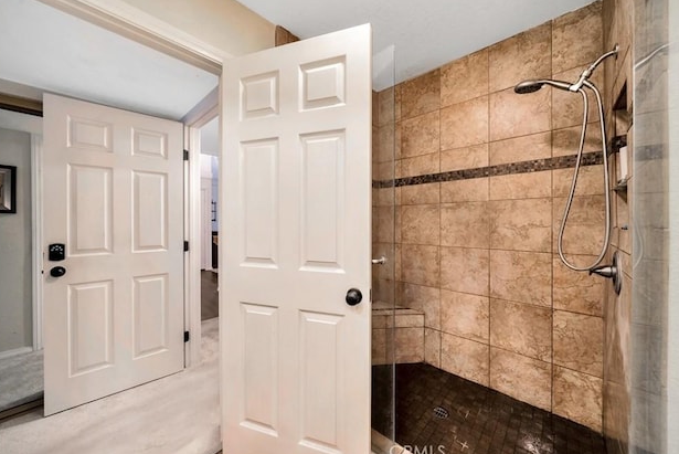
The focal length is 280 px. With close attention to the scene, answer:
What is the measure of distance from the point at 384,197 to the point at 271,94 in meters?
0.73

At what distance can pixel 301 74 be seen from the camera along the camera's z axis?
1265 mm

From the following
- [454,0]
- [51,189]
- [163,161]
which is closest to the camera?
[454,0]

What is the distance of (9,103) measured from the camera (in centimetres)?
181

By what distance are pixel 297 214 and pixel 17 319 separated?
3.15 metres

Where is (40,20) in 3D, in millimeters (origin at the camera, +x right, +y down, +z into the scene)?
(-1456, -1005, 1350)

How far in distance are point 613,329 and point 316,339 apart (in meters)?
1.34

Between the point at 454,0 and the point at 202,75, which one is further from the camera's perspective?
the point at 202,75

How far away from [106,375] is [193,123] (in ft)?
6.53

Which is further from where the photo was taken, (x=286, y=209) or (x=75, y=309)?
(x=75, y=309)

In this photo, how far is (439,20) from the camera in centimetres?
167

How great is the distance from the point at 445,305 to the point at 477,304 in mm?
240

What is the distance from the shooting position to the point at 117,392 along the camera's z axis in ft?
6.66

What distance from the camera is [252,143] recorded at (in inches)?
53.9

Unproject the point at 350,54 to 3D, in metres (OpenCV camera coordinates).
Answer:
(0.05, -0.73, 1.18)

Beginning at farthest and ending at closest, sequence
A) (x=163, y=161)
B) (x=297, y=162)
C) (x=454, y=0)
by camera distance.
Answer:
1. (x=163, y=161)
2. (x=454, y=0)
3. (x=297, y=162)

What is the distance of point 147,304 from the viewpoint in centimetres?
219

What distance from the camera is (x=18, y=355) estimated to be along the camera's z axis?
252 cm

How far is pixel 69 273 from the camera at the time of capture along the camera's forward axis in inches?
73.4

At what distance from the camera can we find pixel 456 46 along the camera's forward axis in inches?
77.1

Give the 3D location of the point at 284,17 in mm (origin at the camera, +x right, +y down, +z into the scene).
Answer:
(-314, -1191, 1589)

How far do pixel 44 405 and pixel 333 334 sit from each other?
6.64ft

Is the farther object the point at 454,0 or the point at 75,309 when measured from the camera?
the point at 75,309
